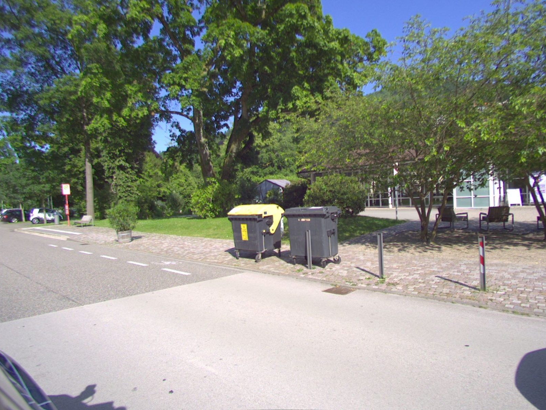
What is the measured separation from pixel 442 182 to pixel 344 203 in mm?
6177

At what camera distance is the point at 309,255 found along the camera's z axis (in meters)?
7.68

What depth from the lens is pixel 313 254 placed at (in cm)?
770

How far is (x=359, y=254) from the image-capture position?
869 cm

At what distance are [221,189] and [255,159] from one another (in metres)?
8.70

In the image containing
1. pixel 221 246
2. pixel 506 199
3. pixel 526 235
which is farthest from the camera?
pixel 506 199

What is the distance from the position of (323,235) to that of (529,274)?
3900mm

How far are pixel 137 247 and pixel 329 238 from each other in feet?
28.0

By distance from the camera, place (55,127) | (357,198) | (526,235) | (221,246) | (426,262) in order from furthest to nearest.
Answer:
(55,127)
(357,198)
(221,246)
(526,235)
(426,262)

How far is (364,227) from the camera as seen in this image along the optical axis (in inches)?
536

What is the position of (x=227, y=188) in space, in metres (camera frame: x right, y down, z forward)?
(-2.72, -0.95, 20.71)

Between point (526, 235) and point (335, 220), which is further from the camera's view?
point (526, 235)

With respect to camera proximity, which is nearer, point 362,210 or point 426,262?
point 426,262

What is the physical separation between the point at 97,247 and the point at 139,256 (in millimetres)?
4445

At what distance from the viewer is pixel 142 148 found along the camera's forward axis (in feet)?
111

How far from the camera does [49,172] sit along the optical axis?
31.5 metres

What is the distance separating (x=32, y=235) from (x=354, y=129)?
75.8 feet

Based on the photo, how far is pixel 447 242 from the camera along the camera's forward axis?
9.47 m

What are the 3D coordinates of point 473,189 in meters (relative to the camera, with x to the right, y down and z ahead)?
(5.64, -0.43, 9.36)

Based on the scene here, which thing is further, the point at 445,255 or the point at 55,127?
the point at 55,127

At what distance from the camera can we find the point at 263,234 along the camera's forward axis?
894cm

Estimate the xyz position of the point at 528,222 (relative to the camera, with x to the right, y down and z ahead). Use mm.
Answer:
(9350, 621, 12072)

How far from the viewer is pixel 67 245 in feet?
51.4
